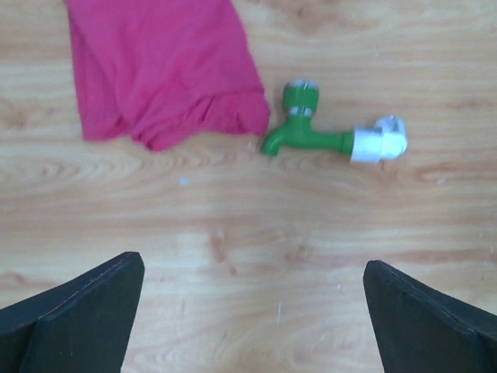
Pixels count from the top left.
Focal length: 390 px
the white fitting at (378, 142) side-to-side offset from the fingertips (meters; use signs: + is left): -0.123
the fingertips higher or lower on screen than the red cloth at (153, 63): lower
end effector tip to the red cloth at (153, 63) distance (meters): 0.326
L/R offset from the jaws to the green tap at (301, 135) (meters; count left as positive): -0.046
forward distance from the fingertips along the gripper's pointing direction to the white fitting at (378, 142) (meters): 0.232
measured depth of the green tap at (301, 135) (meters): 0.401
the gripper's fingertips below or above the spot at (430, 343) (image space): above
